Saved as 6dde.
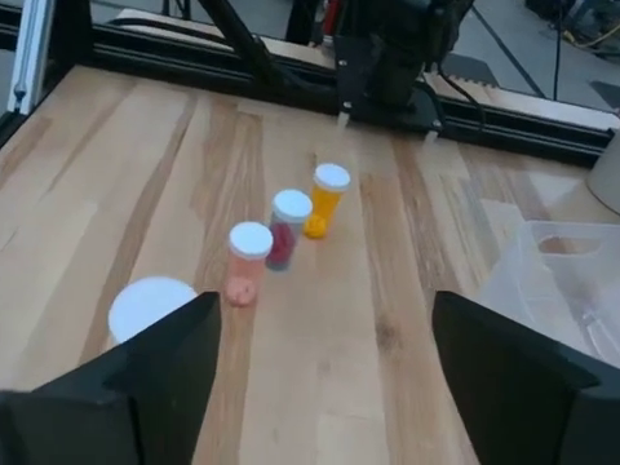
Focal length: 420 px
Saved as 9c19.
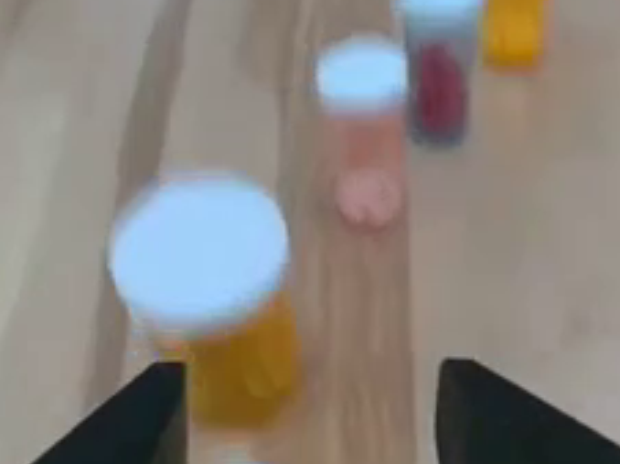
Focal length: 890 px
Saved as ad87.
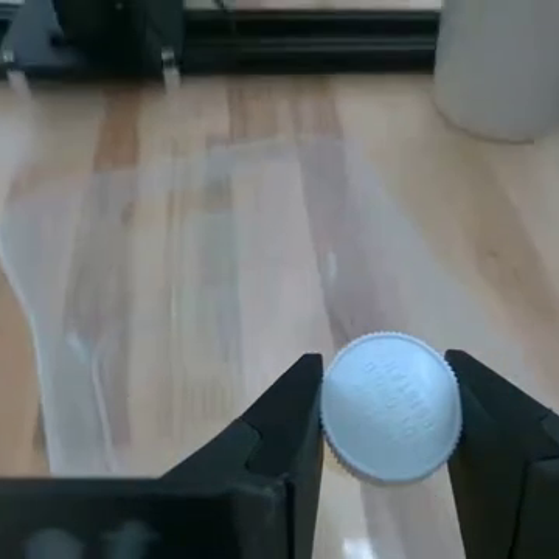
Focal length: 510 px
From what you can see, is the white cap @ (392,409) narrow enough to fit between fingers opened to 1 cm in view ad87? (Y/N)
N
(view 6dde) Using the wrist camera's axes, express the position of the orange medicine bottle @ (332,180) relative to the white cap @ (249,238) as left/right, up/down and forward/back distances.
Right by 5.8 cm, then up by 4.2 cm, then forward by 5.6 cm
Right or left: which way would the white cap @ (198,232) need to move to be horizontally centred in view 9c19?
Right
